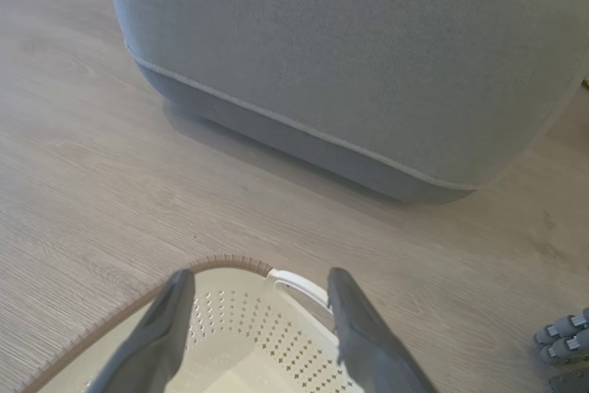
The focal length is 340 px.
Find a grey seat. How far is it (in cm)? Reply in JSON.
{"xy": [403, 91], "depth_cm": 36.9}
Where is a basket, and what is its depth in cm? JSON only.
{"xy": [262, 391], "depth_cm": 38.7}
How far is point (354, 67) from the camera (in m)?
0.373
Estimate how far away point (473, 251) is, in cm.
54.4
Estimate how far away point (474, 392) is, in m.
0.423
